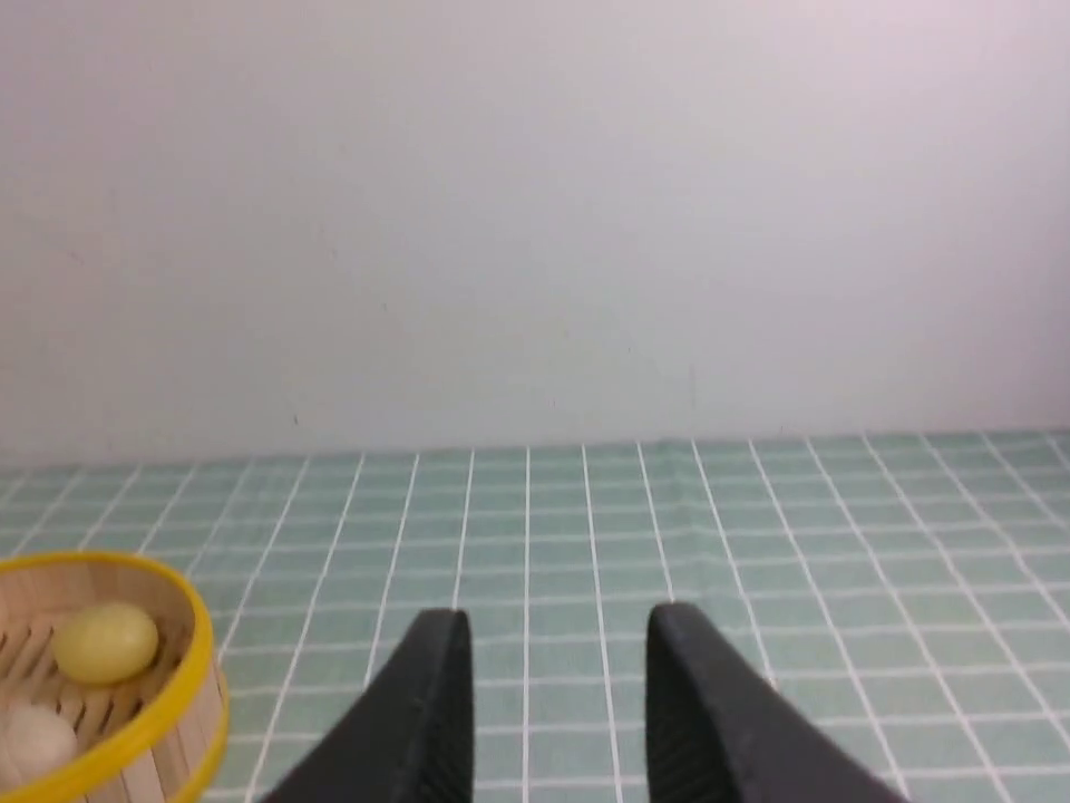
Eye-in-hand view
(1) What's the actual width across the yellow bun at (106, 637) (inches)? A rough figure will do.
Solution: Close to 2 inches.
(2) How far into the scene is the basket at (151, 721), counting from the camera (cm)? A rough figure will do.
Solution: Roughly 49 centimetres.
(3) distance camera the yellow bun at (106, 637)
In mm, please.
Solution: Maybe 554 millimetres.
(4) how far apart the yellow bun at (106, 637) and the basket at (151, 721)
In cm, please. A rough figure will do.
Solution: 9 centimetres or so.
